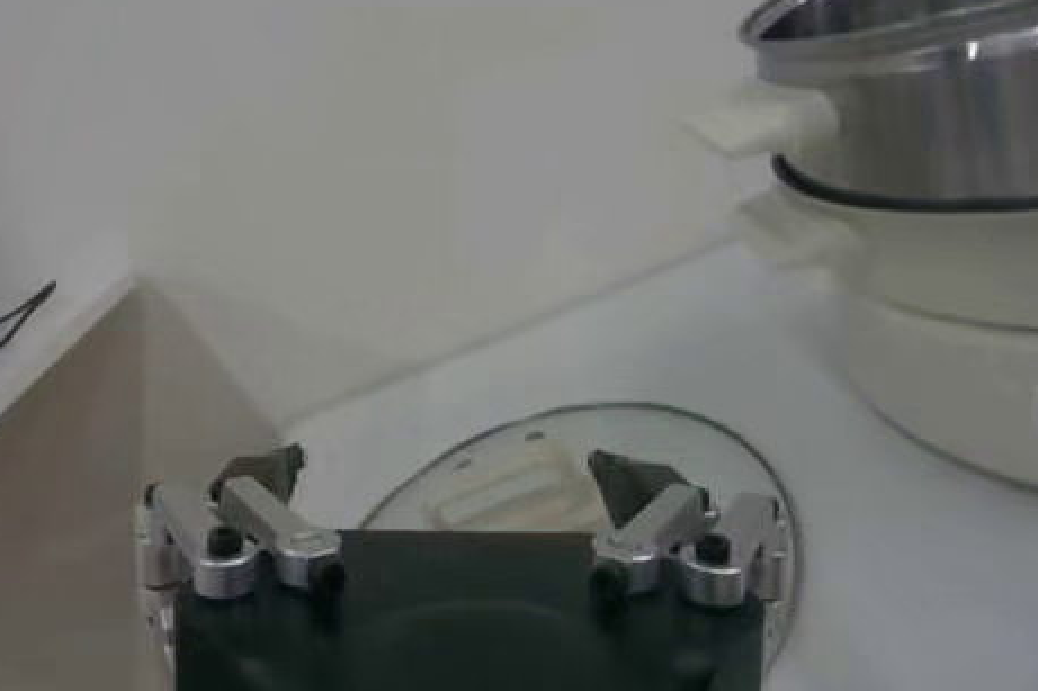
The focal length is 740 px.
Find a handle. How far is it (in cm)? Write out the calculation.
Pixel: (768, 118)
Edge pixels: (683, 126), (832, 107)
Apparent size = √((832 - 683)² + (126 - 107)²) = 150 px
Real size ≈ 7.0 cm
Depth = focal length · real size / apparent size = 740 · 7.0 / 150 = 34.5 cm
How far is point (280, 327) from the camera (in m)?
0.70
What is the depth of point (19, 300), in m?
0.69
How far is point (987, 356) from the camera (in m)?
0.30
